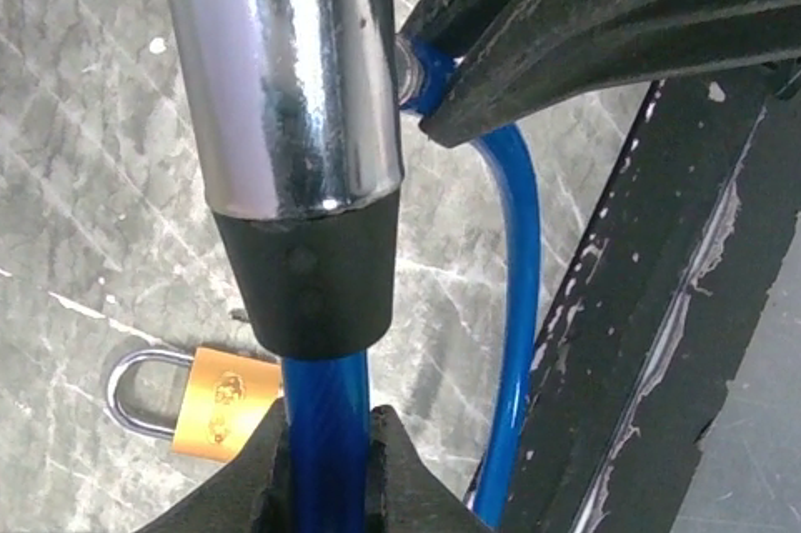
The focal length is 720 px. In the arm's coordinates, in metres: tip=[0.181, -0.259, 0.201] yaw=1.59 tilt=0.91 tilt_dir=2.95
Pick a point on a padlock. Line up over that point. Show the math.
Padlock: at (235, 383)
Where the gripper would land: (254, 365)
Gap right in the image ≈ -0.008 m
Gap up in the image ≈ -0.009 m
Image right, in the arm's axes = (cos(yaw), sin(yaw)) = (cos(1.59), sin(1.59)) = (-0.019, 1.000)
Image up, in the arm's axes = (-sin(yaw), cos(yaw)) = (-1.000, -0.019)
Move = gap right × image right + gap up × image up = -0.008 × (-0.019, 1.000) + (-0.009) × (-1.000, -0.019) = (0.009, -0.008) m
Target = tip + move = (0.181, -0.259) + (0.009, -0.008) = (0.190, -0.267) m
Distance to move = √(0.009² + (-0.008)²) = 0.012 m
Lined up to begin with (within 0.02 m)? 0.012 < 0.02, so yes
